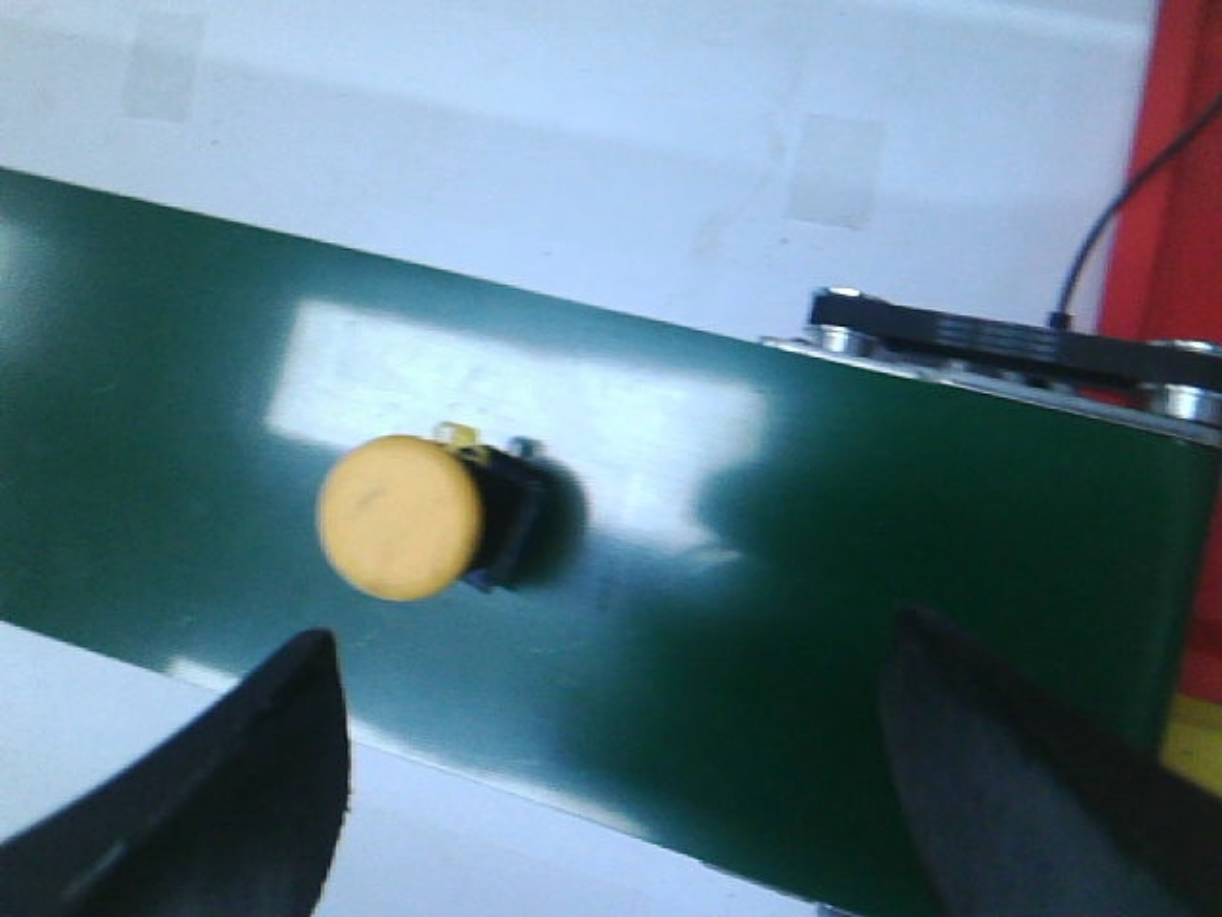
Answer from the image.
Does a 2.1 cm opening suffice to grasp the yellow button seen at (401, 516) across its width?
A. Yes B. No

B. No

